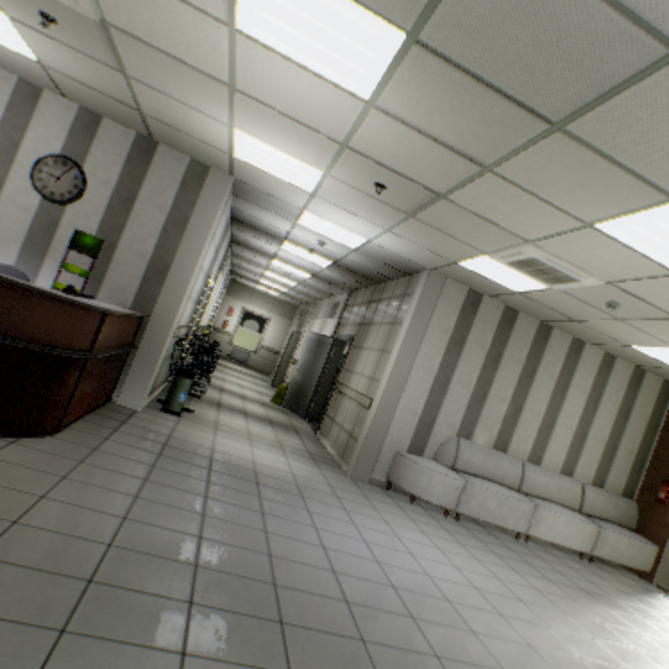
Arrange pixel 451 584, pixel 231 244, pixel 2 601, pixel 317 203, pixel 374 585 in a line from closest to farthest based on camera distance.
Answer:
pixel 2 601
pixel 374 585
pixel 451 584
pixel 317 203
pixel 231 244

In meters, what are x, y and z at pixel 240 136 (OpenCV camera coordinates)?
(-0.90, -1.99, 6.24)

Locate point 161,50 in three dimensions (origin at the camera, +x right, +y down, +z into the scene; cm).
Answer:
(-132, -223, 502)

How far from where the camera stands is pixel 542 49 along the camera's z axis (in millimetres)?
2840

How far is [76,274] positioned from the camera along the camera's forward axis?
7737 millimetres

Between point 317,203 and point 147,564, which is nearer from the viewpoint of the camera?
point 147,564

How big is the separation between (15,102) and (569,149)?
6744 mm

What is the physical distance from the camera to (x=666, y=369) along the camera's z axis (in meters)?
8.44

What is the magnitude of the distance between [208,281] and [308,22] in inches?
321

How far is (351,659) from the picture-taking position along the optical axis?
2989 mm

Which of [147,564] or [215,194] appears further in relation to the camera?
[215,194]

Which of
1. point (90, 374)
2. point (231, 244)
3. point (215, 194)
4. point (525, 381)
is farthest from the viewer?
point (231, 244)

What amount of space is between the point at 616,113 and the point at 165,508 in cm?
401

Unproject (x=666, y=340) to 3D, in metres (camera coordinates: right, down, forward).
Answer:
(4.31, 0.08, 6.87)

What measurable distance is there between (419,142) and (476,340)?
15.4 ft

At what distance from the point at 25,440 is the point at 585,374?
7723 mm

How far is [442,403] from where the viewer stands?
8.56 meters

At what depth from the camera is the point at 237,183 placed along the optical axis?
826 cm

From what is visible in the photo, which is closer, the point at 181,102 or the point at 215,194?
the point at 181,102

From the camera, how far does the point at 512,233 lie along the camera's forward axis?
5543 mm

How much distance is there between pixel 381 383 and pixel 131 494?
4.64 metres

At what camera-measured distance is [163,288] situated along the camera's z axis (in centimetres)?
789

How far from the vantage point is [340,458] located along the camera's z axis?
30.2ft
